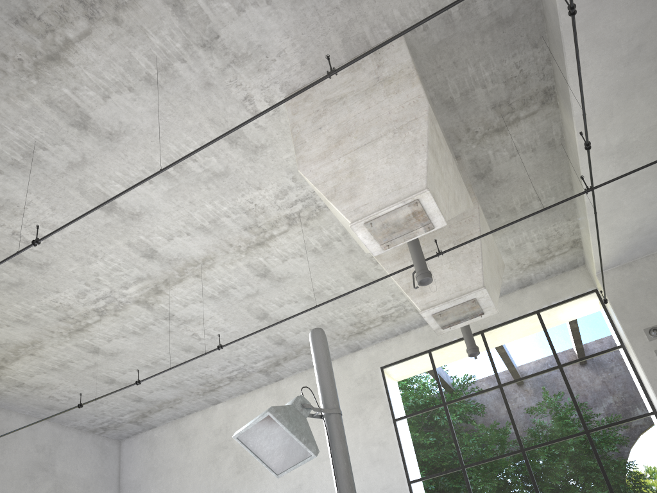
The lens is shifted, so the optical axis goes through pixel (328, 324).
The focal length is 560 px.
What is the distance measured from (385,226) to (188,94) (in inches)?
145

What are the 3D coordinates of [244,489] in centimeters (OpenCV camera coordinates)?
(-246, 480, 1645)

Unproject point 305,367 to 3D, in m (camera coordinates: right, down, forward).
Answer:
(-0.70, 1.27, 16.86)

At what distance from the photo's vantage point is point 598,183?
10.4 meters

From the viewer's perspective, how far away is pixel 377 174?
23.4 feet

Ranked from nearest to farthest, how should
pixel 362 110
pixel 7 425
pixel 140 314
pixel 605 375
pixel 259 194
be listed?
1. pixel 362 110
2. pixel 259 194
3. pixel 140 314
4. pixel 7 425
5. pixel 605 375

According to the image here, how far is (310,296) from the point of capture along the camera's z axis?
1352cm

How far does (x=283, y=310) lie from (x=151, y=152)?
566 centimetres

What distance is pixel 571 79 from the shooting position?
27.1 feet

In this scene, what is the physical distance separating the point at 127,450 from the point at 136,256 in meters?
10.2

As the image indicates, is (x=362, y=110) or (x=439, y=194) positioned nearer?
(x=439, y=194)

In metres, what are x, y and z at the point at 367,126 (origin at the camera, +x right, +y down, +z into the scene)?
(0.52, -2.65, 7.53)

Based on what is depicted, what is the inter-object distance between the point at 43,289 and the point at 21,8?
19.9ft

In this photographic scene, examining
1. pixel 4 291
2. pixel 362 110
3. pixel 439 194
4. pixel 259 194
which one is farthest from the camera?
pixel 4 291

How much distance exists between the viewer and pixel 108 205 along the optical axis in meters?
9.88

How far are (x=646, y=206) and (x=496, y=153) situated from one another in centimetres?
350

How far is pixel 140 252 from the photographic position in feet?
36.4

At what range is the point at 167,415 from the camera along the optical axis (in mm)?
18188

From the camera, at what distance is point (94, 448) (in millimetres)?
18276

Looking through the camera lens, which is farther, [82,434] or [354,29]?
[82,434]

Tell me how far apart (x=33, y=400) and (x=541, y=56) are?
14882 mm

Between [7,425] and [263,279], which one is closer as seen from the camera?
[263,279]

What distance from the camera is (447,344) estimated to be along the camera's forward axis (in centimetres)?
1527
